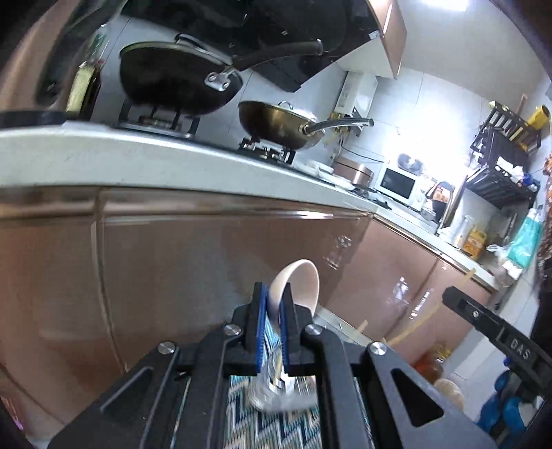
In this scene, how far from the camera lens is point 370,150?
1.499 metres

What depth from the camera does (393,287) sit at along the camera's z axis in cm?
100.2

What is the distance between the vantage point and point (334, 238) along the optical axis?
0.714 meters

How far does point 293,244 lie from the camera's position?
0.488 m

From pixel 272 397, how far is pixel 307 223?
0.368 metres

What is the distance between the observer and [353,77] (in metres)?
1.127

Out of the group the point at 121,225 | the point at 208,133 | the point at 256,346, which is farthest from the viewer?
the point at 208,133

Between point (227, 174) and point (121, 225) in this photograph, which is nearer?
point (121, 225)

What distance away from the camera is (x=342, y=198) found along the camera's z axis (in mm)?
566

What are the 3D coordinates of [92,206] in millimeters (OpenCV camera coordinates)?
(-168, -25, 144)

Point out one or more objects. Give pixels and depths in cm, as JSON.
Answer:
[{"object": "white spoon", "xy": [300, 282], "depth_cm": 13.6}]

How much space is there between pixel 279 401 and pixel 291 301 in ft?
0.860

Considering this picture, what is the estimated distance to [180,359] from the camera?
0.216 ft

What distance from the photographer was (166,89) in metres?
0.306

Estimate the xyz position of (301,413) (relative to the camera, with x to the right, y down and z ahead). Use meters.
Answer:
(0.052, 0.323, 0.275)

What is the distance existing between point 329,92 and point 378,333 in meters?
1.560

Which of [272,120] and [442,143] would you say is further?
[442,143]

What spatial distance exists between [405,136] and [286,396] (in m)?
1.806
